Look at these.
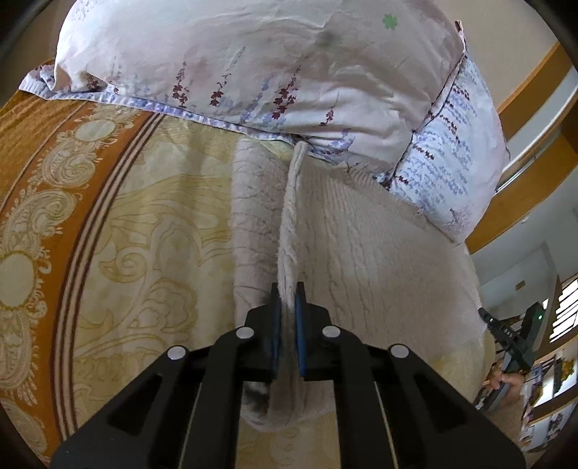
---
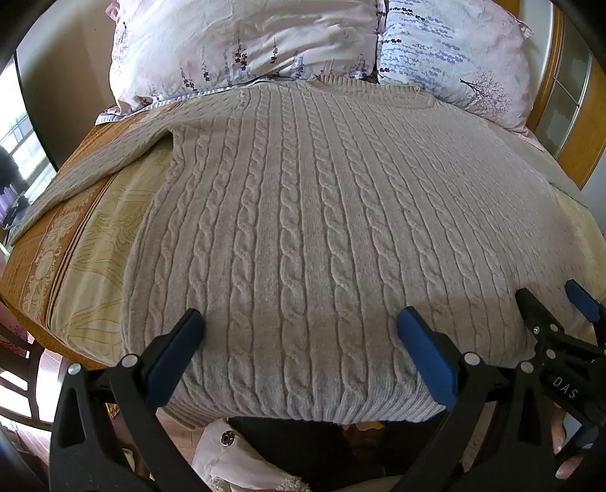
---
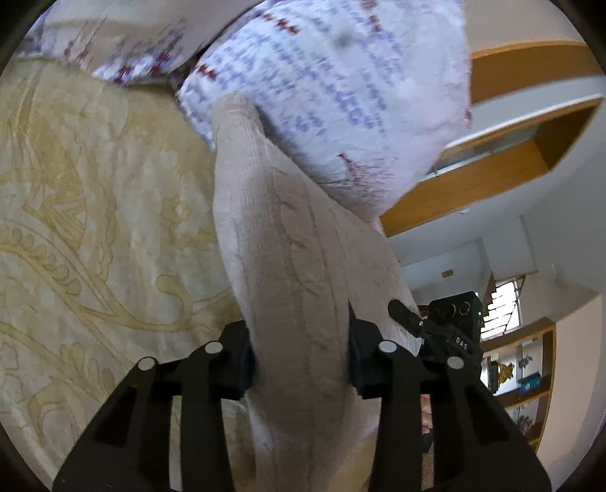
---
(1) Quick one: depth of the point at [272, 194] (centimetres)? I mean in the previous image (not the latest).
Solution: 15.8 cm
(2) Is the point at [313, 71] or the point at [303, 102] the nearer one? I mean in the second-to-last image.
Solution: the point at [303, 102]
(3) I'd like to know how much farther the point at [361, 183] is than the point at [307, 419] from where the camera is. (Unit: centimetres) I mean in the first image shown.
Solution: 18.8 cm
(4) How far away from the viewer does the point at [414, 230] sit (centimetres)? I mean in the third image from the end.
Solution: 31.7 cm
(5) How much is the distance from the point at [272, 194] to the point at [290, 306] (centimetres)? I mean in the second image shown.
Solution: 8.1 cm
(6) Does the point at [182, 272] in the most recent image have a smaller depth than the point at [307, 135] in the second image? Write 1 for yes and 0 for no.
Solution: 1
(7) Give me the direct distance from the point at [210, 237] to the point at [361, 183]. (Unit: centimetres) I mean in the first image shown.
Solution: 22.6 cm
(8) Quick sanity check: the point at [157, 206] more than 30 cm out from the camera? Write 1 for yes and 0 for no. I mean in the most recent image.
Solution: 0
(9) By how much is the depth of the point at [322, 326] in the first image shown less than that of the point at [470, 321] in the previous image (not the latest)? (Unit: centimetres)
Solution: 2.2 cm
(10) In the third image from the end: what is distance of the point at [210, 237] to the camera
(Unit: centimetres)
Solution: 14.6 cm
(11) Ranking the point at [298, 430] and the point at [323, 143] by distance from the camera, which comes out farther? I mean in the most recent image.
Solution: the point at [323, 143]
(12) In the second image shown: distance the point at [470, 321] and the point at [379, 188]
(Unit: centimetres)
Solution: 11.3 cm
